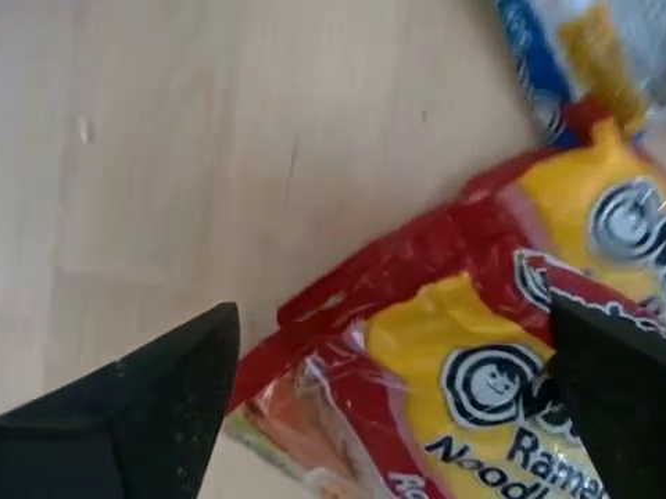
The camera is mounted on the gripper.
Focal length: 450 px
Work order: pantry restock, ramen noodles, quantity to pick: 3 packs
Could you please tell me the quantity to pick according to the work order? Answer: The work order says to pick 3 packs.
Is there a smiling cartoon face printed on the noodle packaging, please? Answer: Yes, there is.
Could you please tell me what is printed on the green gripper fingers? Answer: The gripper fingers are black, with no visible print.
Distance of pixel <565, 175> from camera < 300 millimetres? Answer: yep
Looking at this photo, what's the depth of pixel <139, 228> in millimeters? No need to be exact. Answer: 135
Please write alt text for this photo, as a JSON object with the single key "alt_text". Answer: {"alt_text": "Shiny instant noodle packaging on a pale wooden surface, with dark gripper fingers at the edges of the view"}
